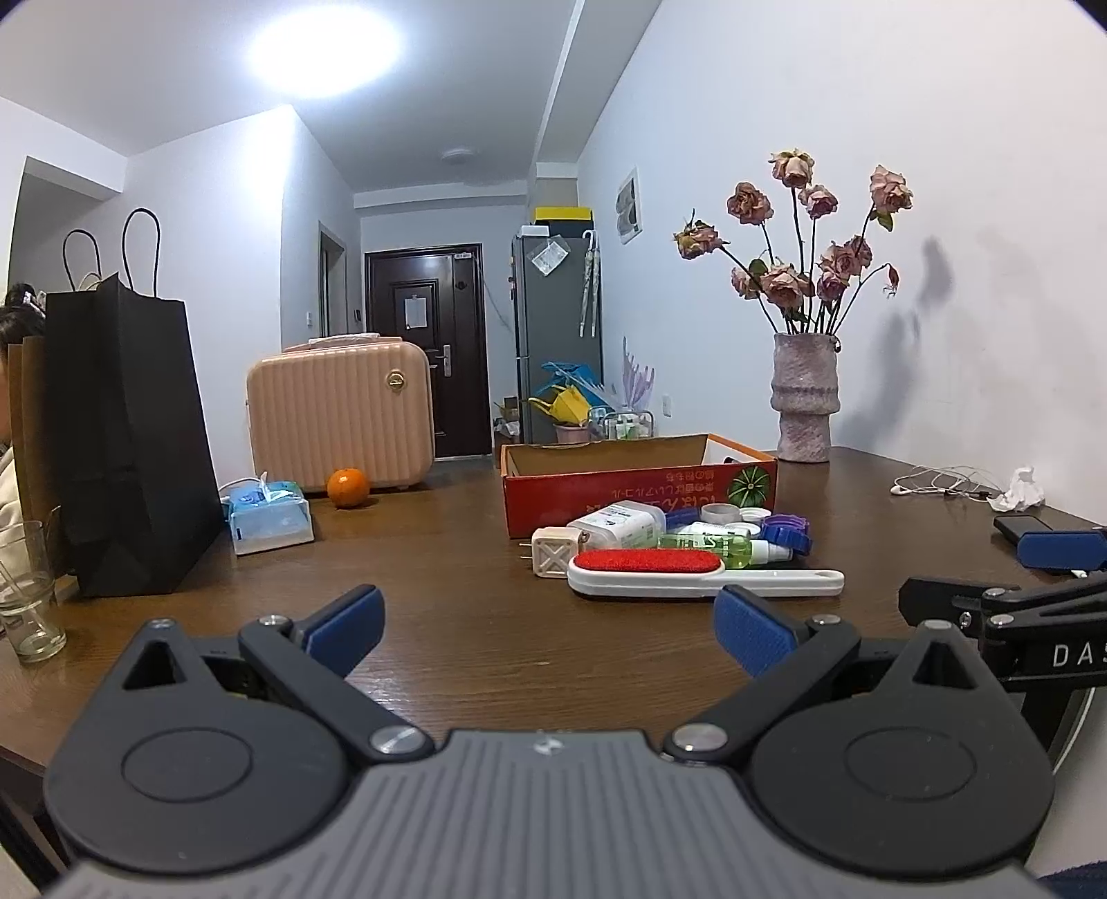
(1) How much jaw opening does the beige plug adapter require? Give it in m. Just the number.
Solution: 0.041
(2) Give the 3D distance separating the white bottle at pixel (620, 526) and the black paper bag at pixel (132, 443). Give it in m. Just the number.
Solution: 0.486
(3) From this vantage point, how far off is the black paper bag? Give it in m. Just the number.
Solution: 0.381
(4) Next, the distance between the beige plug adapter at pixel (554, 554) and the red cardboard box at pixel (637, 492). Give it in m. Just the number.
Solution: 0.154
